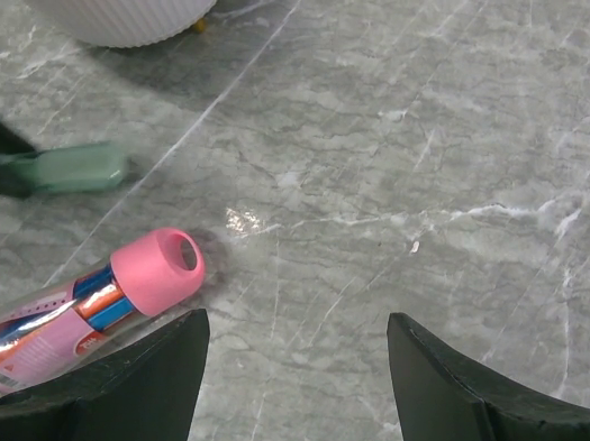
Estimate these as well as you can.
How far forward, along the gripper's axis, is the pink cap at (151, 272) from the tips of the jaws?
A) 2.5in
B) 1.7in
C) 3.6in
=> A
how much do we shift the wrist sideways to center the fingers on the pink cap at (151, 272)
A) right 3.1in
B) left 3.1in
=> B
